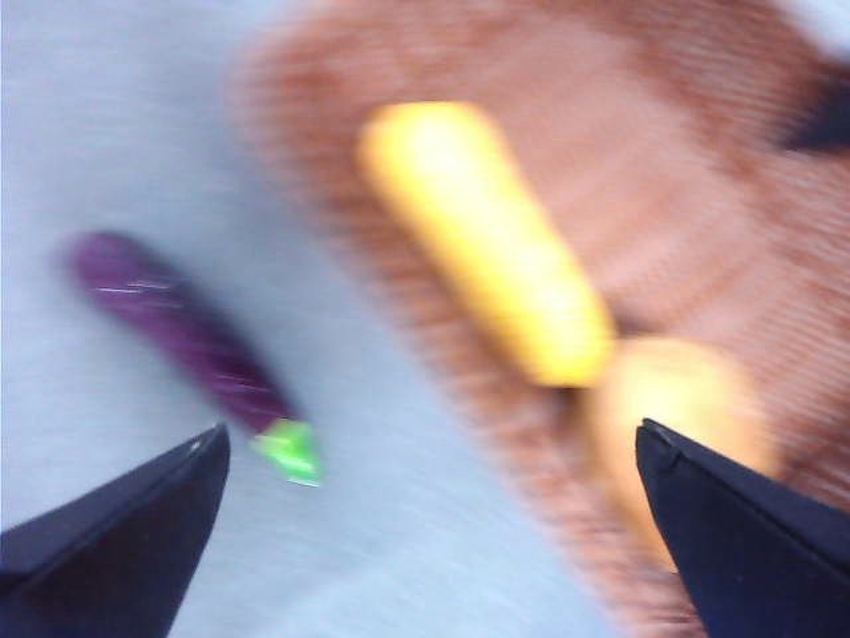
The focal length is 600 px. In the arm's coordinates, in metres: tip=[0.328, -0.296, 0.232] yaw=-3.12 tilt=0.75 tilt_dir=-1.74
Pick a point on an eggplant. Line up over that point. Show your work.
Eggplant: at (179, 334)
Where the gripper would land: (367, 509)
Error right in the picture ≈ -0.100 m
Error up in the picture ≈ 0.081 m
Picture right, in the arm's axes = (cos(yaw), sin(yaw)) = (cos(-3.12), sin(-3.12)) = (-1.000, -0.022)
Picture up, in the arm's axes = (-sin(yaw), cos(yaw)) = (0.022, -1.000)
Move = error right × picture right + error up × picture up = -0.100 × (-1.000, -0.022) + 0.081 × (0.022, -1.000) = (0.102, -0.079) m
Goal = tip + move = (0.328, -0.296) + (0.102, -0.079) = (0.430, -0.375) m
Length of the move = √(0.102² + (-0.079)²) = 0.129 m
Lined up already (within 0.02 m)? 0.129 ≥ 0.02, so no
